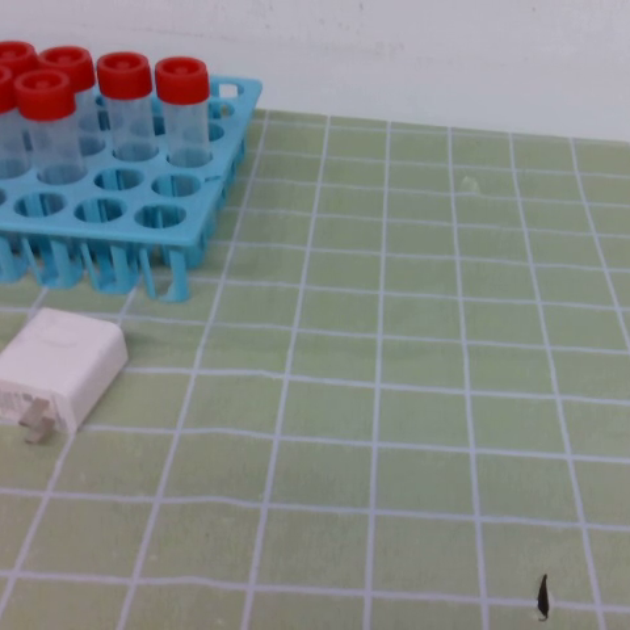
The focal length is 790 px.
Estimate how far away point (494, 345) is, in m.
0.444
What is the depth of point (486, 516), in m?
0.359
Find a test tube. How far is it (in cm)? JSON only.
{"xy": [124, 72], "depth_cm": 42.8}
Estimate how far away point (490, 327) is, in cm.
45.5
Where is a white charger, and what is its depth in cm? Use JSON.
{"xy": [59, 364], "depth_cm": 36.9}
